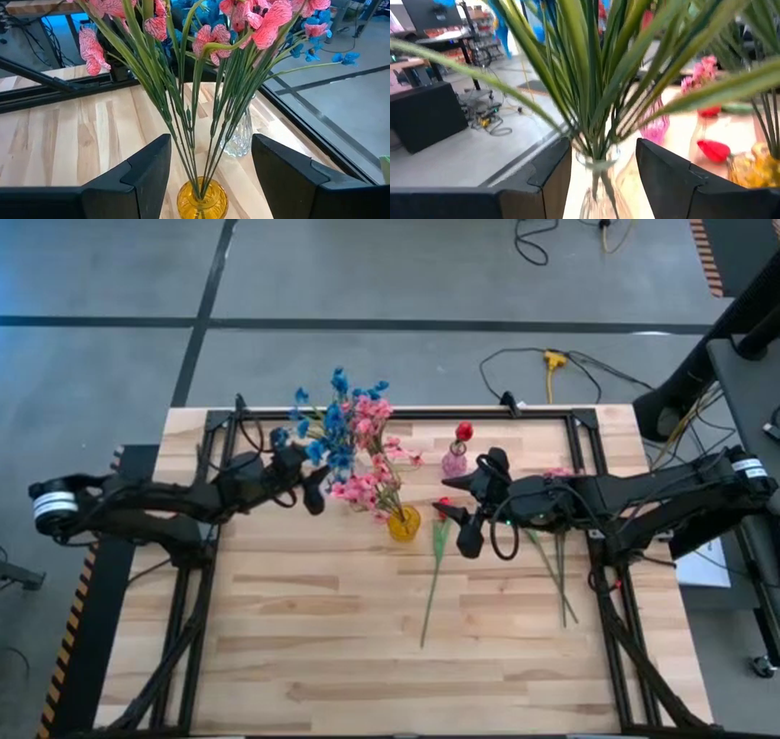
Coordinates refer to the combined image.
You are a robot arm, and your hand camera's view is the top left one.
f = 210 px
The camera is separated from the spot at pixel 389,133 by 159 cm.
From the spot at pixel 135,111 to the yellow vase @ 202,202 it is 34 cm.
From where the picture was taken, the yellow vase @ 202,202 is about 27 cm away.
The straight-line distance between the spot at pixel 389,133 and the spot at pixel 43,55 is 278 cm.
The spot at pixel 369,118 is at a depth of 172 cm.
The spot at pixel 135,111 lies at roughly 54 cm from the camera.
